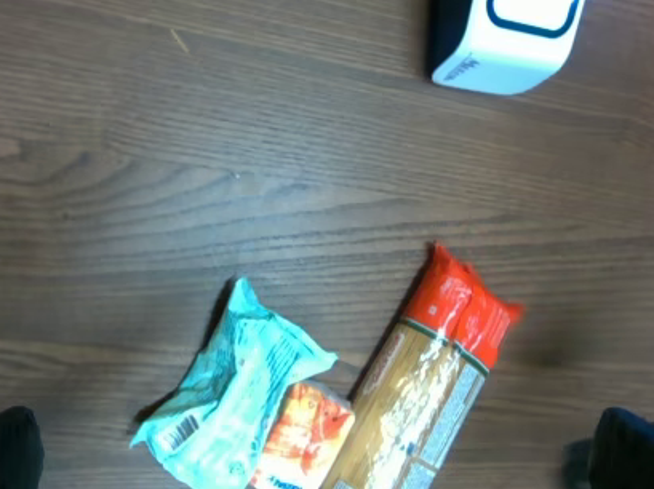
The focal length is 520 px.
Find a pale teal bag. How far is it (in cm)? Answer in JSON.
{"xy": [203, 433], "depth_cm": 32.4}
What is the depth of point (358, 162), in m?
0.386
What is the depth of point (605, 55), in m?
0.459
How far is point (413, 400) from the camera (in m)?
0.364
